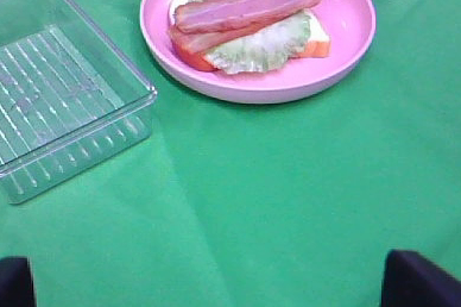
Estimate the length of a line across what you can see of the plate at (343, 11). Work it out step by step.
Physical size ≈ 20.7 cm
Edges: (140, 23), (374, 23)
Size in the image = 374 - 140 = 234 px
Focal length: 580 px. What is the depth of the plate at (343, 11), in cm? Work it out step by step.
Distance = focal length * physical size / size in the image = 580 * 20.7 / 234 = 51.3 cm
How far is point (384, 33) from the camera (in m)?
0.552
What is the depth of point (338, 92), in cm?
50.2
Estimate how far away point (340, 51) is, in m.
0.524
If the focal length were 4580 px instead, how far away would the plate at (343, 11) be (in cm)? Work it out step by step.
Distance = focal length * physical size / size in the image = 4580 * 20.7 / 234 = 405.2 cm
